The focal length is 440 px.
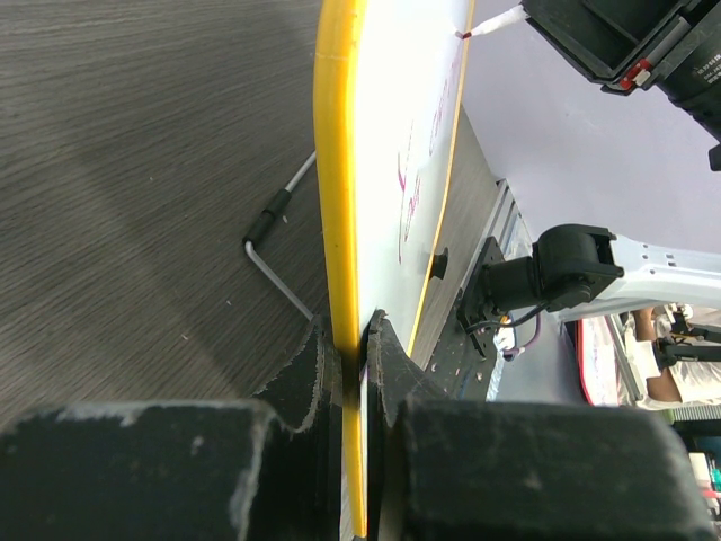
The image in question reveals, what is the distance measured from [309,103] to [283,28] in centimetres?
6.4

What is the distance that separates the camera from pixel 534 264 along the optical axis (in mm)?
519

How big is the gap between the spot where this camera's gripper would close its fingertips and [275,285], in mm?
147

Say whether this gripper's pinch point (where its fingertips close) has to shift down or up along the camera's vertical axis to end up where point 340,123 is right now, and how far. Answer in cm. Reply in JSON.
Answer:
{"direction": "up", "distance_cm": 4.6}

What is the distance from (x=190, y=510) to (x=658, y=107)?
804mm

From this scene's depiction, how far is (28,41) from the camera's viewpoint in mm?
200

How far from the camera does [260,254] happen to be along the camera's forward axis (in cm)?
28.2

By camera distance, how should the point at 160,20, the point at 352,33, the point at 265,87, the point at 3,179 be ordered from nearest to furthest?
1. the point at 352,33
2. the point at 3,179
3. the point at 160,20
4. the point at 265,87

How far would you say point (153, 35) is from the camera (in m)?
0.256

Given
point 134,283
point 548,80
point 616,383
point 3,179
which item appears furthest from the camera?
point 616,383

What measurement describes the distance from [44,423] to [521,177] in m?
0.821

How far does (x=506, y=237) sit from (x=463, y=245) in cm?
17.5

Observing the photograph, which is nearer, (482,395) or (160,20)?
(160,20)

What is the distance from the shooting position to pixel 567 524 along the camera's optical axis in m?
0.029

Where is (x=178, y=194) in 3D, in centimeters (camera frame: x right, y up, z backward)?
(-10.1, 4.4, -24.4)

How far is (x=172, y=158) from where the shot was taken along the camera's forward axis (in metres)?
0.247

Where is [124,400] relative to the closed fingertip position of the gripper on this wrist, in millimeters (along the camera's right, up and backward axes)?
(-102, -38, -45)

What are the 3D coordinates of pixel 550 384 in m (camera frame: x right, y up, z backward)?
(0.303, -0.179, -0.706)

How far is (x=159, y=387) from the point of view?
0.209 m

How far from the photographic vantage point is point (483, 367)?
0.510m

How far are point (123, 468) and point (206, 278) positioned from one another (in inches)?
8.88

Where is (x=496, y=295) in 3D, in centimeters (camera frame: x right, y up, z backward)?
(16.5, -2.8, -54.2)

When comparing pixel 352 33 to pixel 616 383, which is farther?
pixel 616 383

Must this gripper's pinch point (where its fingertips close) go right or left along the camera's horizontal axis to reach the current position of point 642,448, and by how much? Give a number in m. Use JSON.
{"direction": "right", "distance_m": 0.024}

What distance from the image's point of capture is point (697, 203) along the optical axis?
0.693 meters

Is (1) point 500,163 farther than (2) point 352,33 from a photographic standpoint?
Yes

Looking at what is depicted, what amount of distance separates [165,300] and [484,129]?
667 mm
